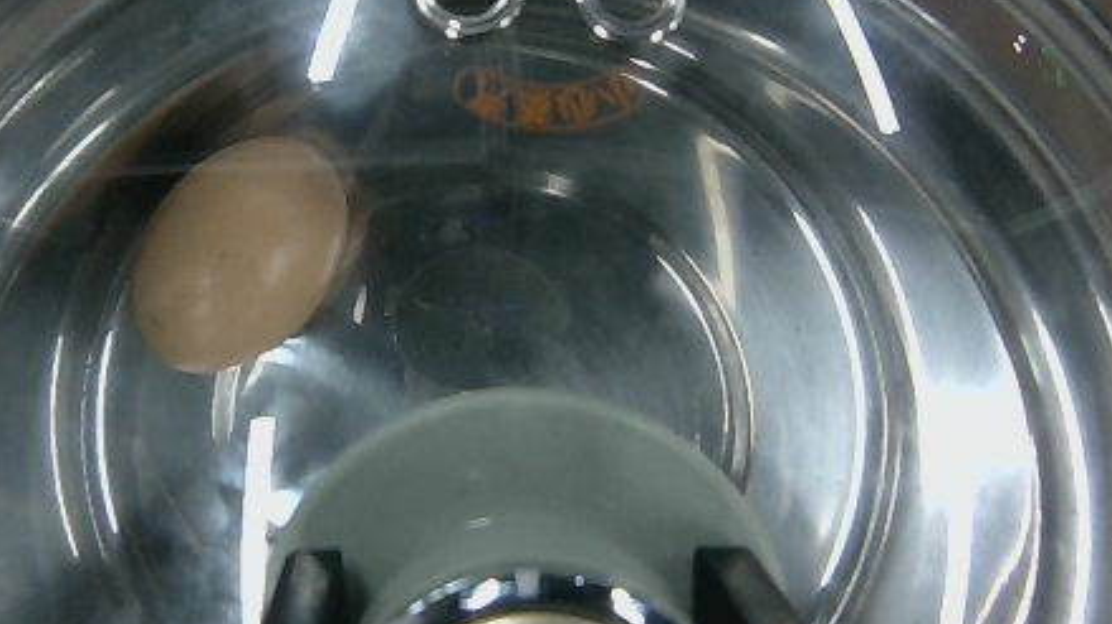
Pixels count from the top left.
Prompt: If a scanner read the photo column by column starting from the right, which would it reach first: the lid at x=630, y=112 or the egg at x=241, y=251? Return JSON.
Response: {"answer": "the lid"}

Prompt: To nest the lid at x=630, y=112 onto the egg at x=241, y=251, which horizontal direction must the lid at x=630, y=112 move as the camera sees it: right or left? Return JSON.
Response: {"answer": "left"}

